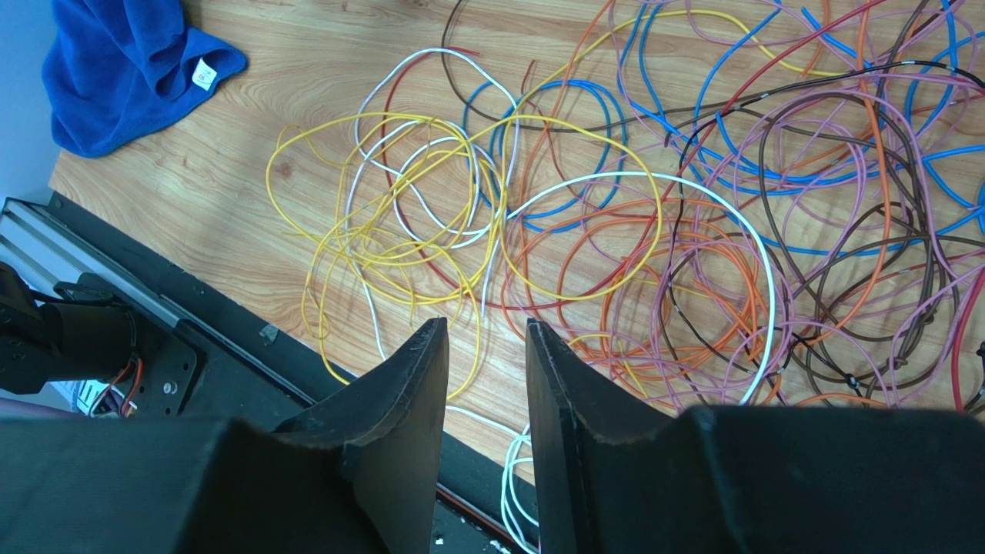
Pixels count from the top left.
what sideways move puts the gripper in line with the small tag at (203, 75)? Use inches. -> left 10.1 in
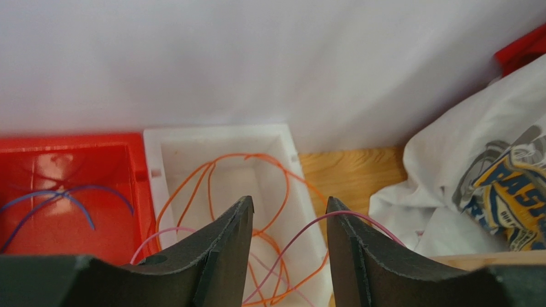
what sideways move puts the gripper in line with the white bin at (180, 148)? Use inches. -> left 3.4 in
